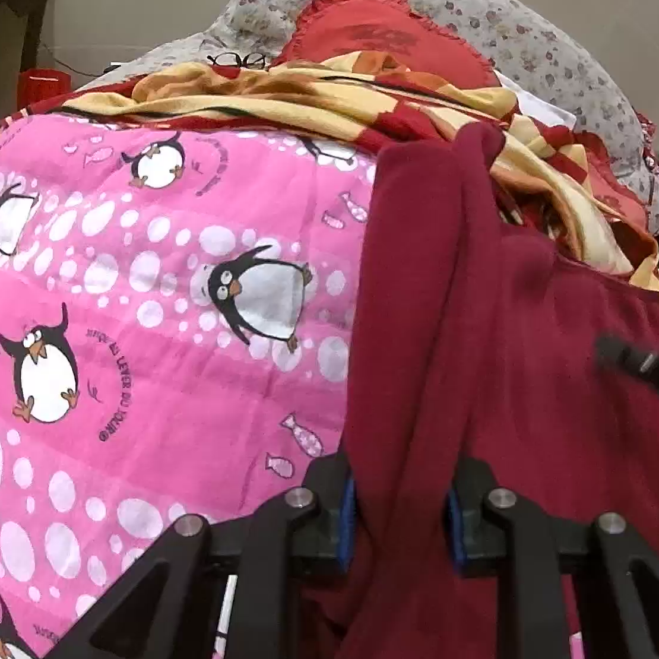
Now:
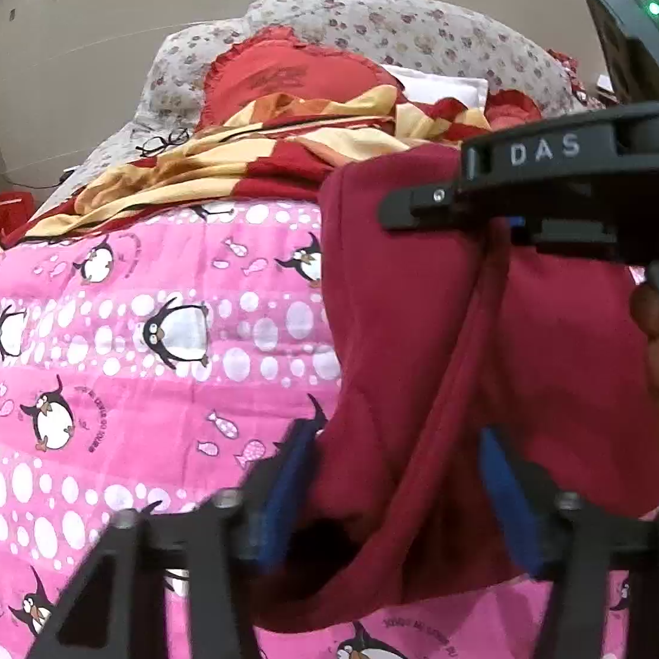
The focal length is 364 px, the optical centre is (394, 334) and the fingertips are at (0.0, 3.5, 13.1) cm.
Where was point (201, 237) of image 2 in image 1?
[311, 178]
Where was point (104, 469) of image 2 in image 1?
[121, 471]
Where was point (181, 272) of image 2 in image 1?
[281, 213]
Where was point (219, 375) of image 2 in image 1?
[311, 369]
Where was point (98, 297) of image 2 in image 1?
[151, 210]
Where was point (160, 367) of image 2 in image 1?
[224, 335]
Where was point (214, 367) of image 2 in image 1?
[304, 356]
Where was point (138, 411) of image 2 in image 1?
[184, 392]
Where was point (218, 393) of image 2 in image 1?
[304, 393]
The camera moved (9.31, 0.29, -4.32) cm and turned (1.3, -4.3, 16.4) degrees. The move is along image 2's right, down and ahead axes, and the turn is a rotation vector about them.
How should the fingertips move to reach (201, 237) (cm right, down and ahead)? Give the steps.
In image 1: (311, 178)
Lens distortion: too large to triangulate
Depth ≈ 25.2 cm
Right of the camera ≈ -15.2 cm
Down from the camera ≈ -7.7 cm
From the fingertips = (right, down, depth) - fingertips = (-15.2, -7.7, 25.2) - (0.0, 3.5, 13.1) = (-15.2, -11.2, 12.1) cm
Between the fingers? no
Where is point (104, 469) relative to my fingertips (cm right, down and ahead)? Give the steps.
In image 1: (121, 471)
Lens distortion: too large to triangulate
Depth ≈ 15.5 cm
Right of the camera ≈ -17.4 cm
Down from the camera ≈ 8.0 cm
From the fingertips = (right, down, depth) - fingertips = (-17.4, 8.0, 15.5) - (0.0, 3.5, 13.1) = (-17.4, 4.5, 2.4) cm
Between the fingers? no
